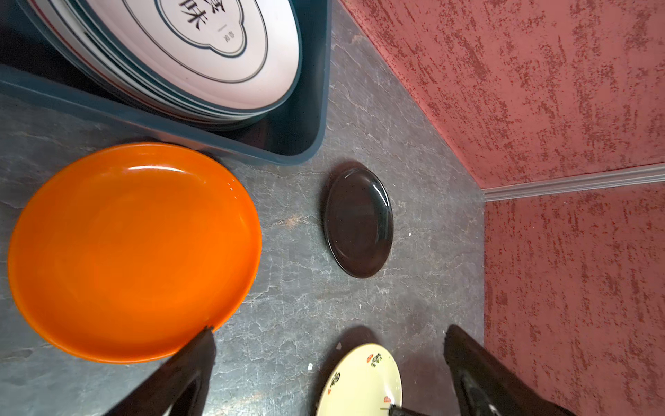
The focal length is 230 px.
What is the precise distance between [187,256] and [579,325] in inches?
35.65

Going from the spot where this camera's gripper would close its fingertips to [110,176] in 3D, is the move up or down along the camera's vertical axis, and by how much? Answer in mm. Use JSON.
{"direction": "up", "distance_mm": 71}

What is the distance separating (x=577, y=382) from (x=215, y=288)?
870 mm

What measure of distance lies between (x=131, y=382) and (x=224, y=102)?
209 mm

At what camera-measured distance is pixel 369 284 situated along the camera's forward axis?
36.4 centimetres

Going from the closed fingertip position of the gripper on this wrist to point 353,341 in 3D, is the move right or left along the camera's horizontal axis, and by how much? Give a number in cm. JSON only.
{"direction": "right", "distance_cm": 3.3}

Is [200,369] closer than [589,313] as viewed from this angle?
Yes

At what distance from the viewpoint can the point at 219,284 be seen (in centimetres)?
21.1

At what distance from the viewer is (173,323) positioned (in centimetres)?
18.4

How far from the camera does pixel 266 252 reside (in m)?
0.253

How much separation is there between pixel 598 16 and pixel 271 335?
61.8 centimetres

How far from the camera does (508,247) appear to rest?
0.773 metres

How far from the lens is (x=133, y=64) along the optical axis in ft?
0.492

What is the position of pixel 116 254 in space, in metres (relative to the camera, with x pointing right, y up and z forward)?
(-0.152, -0.032, 0.166)

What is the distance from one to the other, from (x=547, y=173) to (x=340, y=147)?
741 millimetres

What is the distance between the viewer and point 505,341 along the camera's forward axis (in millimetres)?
700

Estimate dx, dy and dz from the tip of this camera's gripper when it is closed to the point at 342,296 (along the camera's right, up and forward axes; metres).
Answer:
(0.017, -0.065, 0.227)

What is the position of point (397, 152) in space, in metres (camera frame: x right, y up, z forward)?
(0.132, 0.100, 0.459)

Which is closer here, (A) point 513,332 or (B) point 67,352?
(B) point 67,352

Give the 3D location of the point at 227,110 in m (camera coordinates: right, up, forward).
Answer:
(-0.083, 0.072, 0.189)

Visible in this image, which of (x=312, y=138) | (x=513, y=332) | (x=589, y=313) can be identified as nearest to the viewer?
(x=312, y=138)

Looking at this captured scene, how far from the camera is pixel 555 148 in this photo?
610 mm

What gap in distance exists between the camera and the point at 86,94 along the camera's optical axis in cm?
11.7

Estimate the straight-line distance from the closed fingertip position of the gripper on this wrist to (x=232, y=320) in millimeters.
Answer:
166

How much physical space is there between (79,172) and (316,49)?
225mm

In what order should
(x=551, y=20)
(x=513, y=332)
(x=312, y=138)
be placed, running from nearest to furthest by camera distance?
(x=312, y=138), (x=551, y=20), (x=513, y=332)

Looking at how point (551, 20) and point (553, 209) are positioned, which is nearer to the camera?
point (551, 20)
